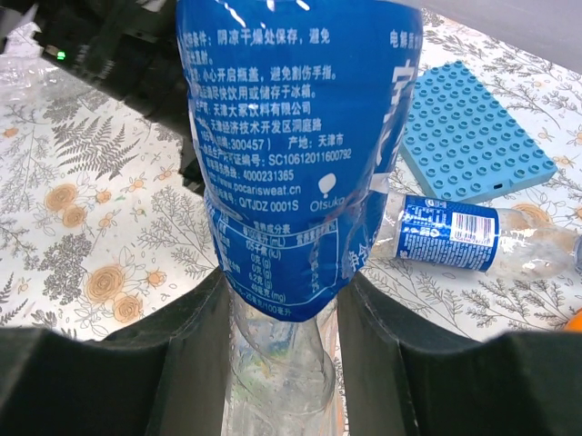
Query: Can you estimate how far point x=470, y=275 is from point x=317, y=203? Use cm. A rough figure will do. Digits only.
Result: 31
Query: Pick the farther one: point x=87, y=390 or point x=353, y=240.
Result: point x=353, y=240
Query: From where this photo was taken, how far away is point x=470, y=275? Use cm. A rough figure will do. Digits only.
Result: 33
Query: Which one's nearer, point x=317, y=203 or point x=510, y=100?
Result: point x=317, y=203
Query: Find the real distance, not the image one, between point x=353, y=240 and point x=0, y=130. Use cm. A rough figure will do. Digits only.
Result: 63
Query: Work out how far point x=299, y=192 is from the camera's viewpoint. Use cm. A rough figure will do. Digits only.
Result: 7
Query: depth of point x=0, y=130
Use cm. A rough figure will do. Digits only.
Result: 51
